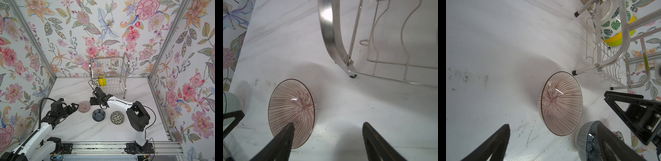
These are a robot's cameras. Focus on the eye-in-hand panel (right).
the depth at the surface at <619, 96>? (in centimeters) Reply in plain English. The surface at <619, 96> lies at roughly 17.2 cm from the camera.
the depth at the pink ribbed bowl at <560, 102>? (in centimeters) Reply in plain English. The pink ribbed bowl at <560, 102> lies at roughly 22.8 cm from the camera.
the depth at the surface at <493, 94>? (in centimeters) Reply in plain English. The surface at <493, 94> lies at roughly 15.8 cm from the camera.
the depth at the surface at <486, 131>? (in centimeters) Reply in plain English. The surface at <486, 131> lies at roughly 14.7 cm from the camera.
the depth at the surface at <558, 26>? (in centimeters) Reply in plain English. The surface at <558, 26> lies at roughly 28.1 cm from the camera.
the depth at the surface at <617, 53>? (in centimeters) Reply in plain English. The surface at <617, 53> lies at roughly 19.8 cm from the camera.
